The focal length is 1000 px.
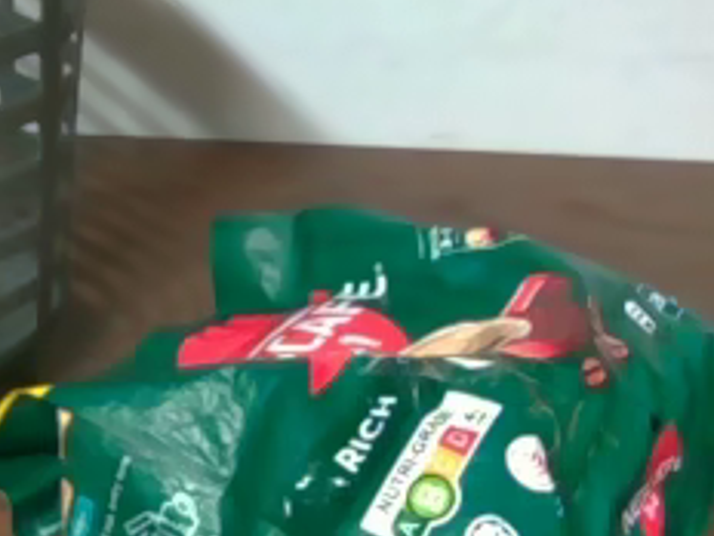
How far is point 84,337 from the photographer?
0.43 metres

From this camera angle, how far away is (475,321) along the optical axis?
33.7cm

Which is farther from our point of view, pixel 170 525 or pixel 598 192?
pixel 598 192

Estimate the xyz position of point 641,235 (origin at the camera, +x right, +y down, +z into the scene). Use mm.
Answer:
(152, -17, 552)

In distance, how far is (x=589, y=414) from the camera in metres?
0.27

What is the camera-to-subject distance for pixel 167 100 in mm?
609

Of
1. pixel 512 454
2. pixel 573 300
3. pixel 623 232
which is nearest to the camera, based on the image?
pixel 512 454

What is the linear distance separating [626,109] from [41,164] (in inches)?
16.37

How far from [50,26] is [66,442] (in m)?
0.12

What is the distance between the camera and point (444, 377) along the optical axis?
0.895 ft

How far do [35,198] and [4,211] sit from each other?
0.01 metres

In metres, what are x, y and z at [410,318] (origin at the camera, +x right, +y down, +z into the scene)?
(0.018, 0.018, 0.356)

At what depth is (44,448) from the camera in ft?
0.95

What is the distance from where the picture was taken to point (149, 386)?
28.6 cm

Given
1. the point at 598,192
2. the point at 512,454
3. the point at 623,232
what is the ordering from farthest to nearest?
the point at 598,192, the point at 623,232, the point at 512,454

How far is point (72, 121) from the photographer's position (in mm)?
322

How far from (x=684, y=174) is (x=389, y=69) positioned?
0.19m

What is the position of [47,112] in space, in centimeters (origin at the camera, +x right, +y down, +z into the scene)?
(-9.7, -4.9, 30.5)

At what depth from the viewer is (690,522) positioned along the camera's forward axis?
319mm

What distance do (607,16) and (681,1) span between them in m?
0.04

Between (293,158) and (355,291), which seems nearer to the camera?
(355,291)

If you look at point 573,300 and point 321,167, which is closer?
point 573,300

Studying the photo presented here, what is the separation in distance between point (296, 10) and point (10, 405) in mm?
358
